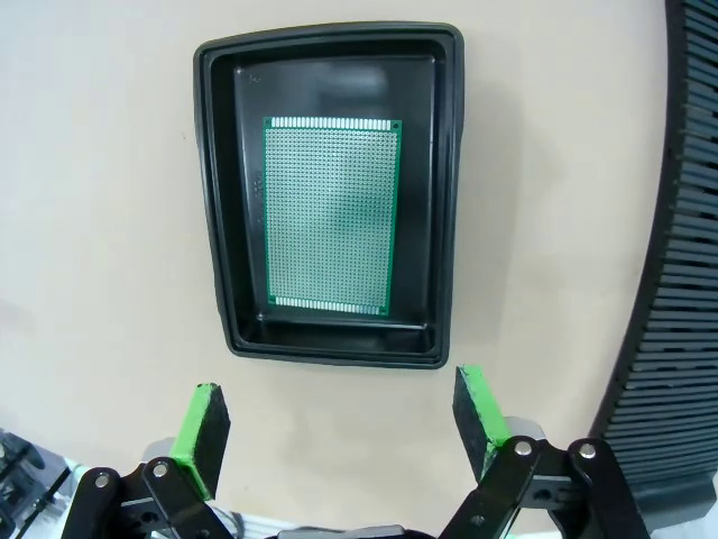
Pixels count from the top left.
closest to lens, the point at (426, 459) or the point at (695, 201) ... the point at (695, 201)
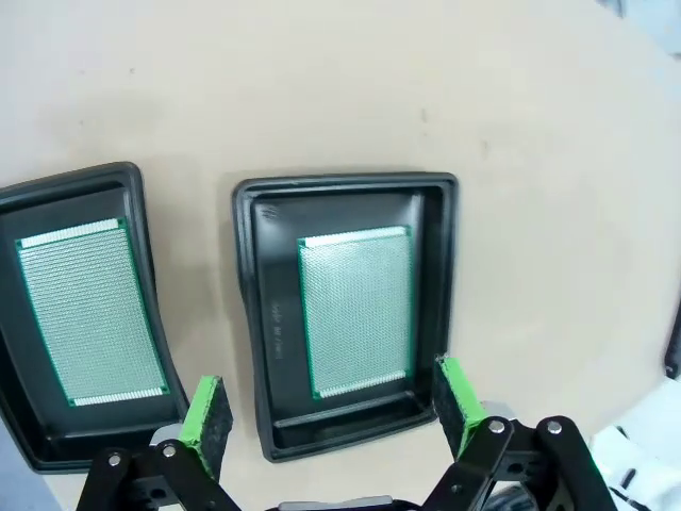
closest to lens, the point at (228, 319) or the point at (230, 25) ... the point at (230, 25)
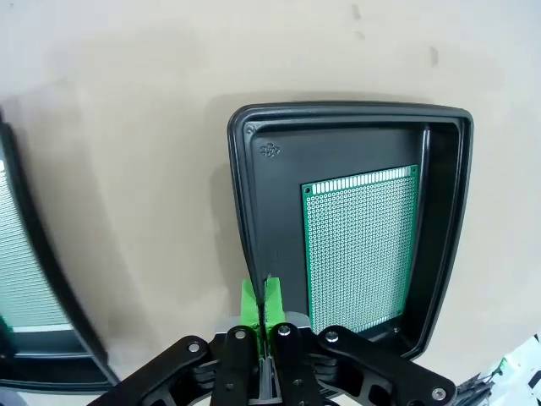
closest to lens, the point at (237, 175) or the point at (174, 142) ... the point at (237, 175)
